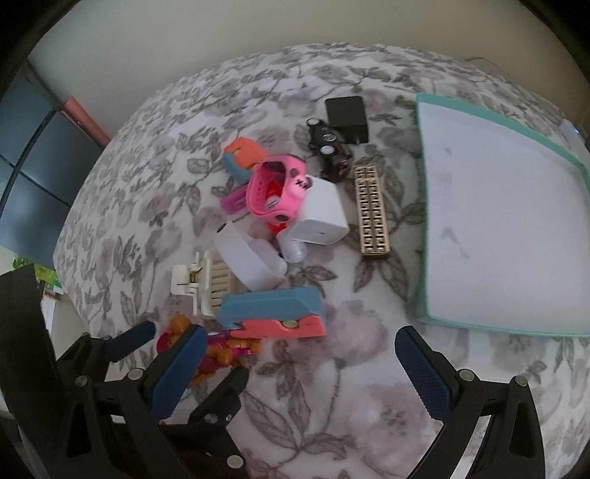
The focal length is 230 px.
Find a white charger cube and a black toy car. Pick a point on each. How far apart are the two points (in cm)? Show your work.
White charger cube: pixel (320, 223), depth: about 14.9 cm
Black toy car: pixel (326, 143), depth: about 17.2 cm
Gap across the image: about 7.4 cm
Depth gap = 17.2 - 14.9 = 2.3 cm
Total distance = sqrt(gap across the image^2 + depth gap^2) = sqrt(7.4^2 + 2.3^2) = 7.7 cm
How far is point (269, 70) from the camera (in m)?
0.322
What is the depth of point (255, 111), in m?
0.268
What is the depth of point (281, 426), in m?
0.136
